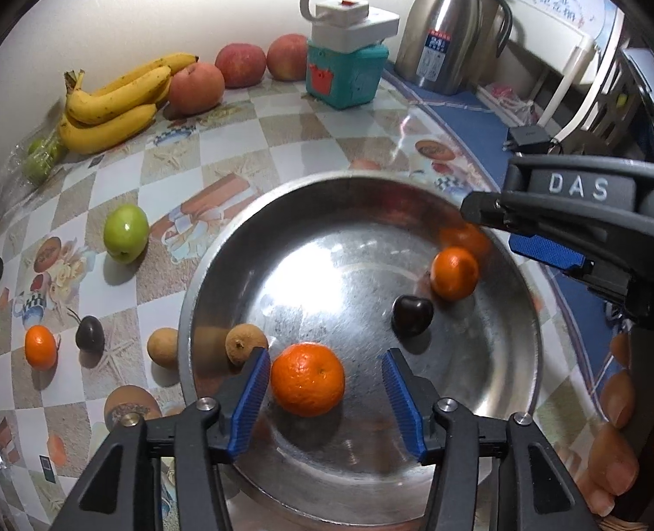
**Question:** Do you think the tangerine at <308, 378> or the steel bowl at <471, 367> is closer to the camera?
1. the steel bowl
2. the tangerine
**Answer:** 2.

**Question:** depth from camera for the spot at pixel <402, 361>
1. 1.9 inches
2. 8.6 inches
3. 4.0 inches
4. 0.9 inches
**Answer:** 3.

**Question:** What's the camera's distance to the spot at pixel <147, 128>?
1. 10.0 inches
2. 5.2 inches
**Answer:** 1.

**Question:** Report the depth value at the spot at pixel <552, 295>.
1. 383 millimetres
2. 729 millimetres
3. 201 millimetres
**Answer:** 3.

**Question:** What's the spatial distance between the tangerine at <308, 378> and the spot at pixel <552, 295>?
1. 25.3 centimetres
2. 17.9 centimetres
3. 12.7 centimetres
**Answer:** 1.

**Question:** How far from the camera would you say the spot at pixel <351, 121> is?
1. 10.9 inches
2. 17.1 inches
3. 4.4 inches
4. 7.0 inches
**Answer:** 1.

